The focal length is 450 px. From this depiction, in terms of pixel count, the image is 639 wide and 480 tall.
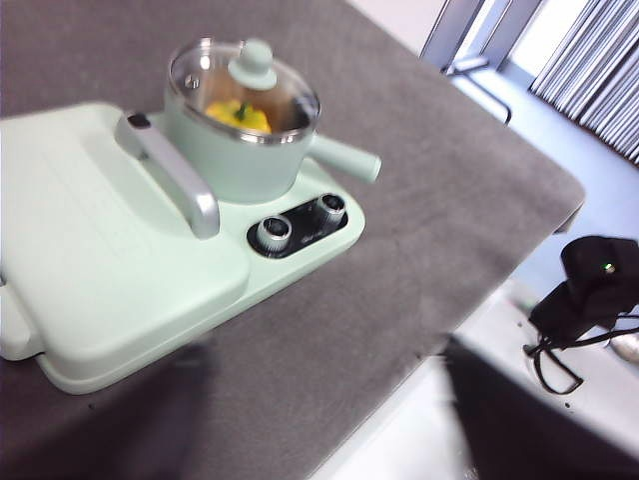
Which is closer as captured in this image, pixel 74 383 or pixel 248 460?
pixel 74 383

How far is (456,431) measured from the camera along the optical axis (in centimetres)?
45.3

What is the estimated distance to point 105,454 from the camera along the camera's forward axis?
7.5cm

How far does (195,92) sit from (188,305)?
0.21 metres

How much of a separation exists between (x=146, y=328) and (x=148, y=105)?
0.40 metres

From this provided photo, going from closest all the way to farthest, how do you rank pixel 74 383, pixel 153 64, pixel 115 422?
pixel 115 422 → pixel 74 383 → pixel 153 64

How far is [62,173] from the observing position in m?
0.39

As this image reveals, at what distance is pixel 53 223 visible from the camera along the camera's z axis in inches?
14.04

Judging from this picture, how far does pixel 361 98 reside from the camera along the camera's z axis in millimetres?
839

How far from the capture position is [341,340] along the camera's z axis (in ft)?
1.57

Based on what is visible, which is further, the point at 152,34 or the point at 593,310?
the point at 152,34

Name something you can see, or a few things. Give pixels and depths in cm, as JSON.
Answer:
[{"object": "steamer", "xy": [236, 150], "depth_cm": 42.6}, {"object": "lid", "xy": [246, 84], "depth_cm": 43.7}, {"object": "pumpkin", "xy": [238, 115], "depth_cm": 44.9}]

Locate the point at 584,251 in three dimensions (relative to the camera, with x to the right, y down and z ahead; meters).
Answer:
(0.303, 0.013, 0.537)

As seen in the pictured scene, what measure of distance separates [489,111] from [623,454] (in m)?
1.02

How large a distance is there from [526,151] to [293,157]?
2.089 ft

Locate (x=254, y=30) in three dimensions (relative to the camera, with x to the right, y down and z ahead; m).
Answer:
(-0.139, -0.401, 0.870)

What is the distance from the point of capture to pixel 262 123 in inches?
18.19

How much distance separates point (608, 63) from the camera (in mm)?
3063
